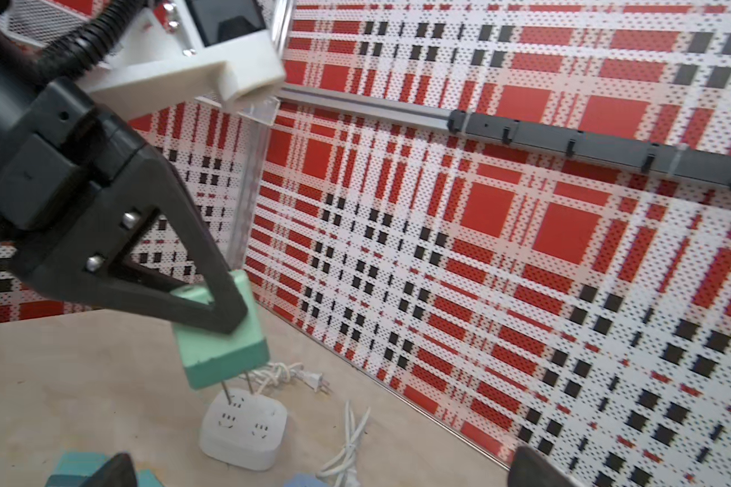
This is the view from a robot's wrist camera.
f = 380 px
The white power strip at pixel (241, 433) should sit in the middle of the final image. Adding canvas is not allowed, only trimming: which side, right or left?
Right
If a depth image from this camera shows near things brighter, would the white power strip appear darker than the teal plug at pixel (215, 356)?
Yes
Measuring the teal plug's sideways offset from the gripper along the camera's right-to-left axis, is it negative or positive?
Positive
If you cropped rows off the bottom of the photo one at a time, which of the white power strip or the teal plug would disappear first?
The white power strip
